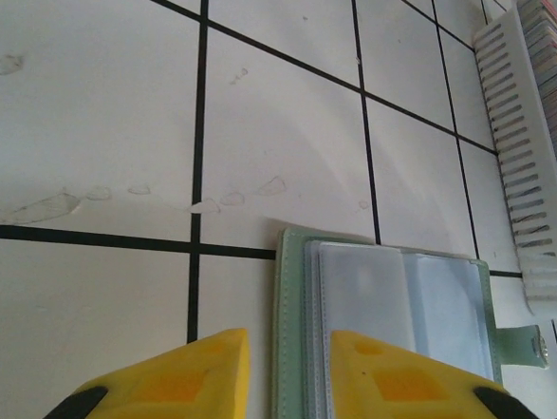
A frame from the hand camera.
Okay, the spot at pixel (62, 373) versus the spot at pixel (62, 4): which one's closer to the camera?

the spot at pixel (62, 373)

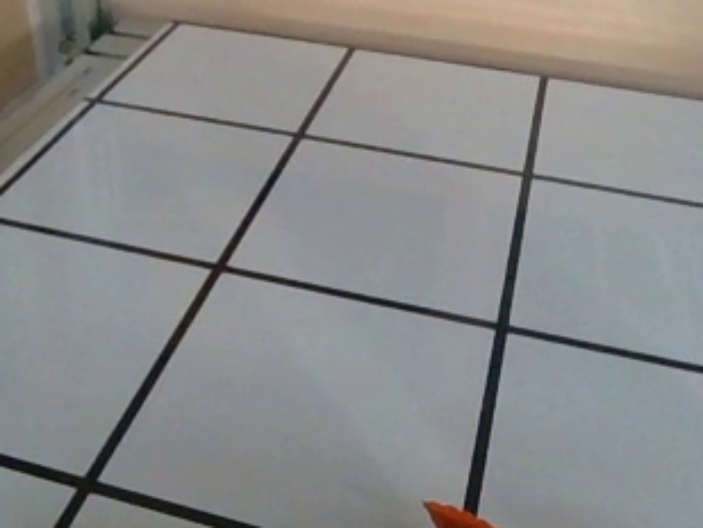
Okay, the spot at pixel (469, 249) versus the spot at pixel (292, 353): which one's closer to the camera?

the spot at pixel (292, 353)

